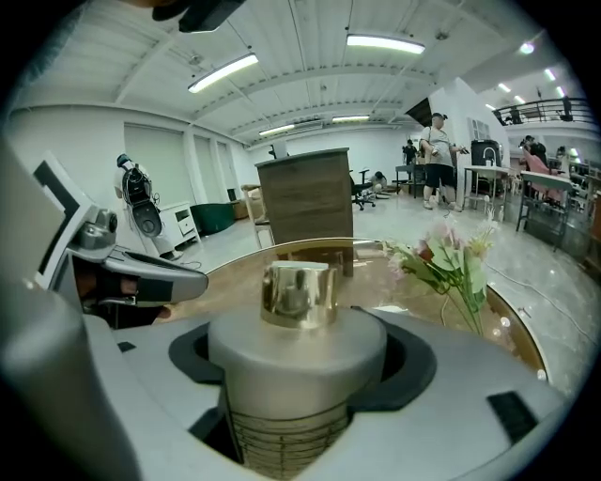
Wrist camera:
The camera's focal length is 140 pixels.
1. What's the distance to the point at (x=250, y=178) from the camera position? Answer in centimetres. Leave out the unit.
494.0
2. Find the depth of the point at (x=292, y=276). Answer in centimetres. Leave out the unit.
6.6
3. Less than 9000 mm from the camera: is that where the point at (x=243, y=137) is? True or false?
true
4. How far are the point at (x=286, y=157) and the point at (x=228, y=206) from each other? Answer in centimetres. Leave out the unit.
292.1
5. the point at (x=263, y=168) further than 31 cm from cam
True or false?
true
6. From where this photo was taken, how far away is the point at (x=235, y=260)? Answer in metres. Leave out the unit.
0.363
